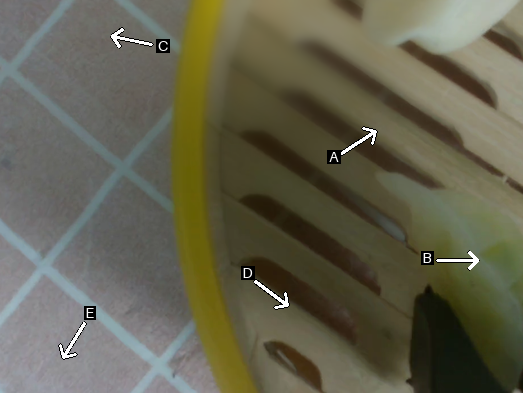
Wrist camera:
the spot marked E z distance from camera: 6.4 inches
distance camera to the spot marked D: 5.1 inches
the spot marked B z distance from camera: 4.3 inches
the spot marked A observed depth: 5.1 inches
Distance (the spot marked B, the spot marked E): 4.9 inches
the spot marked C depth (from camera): 6.5 inches
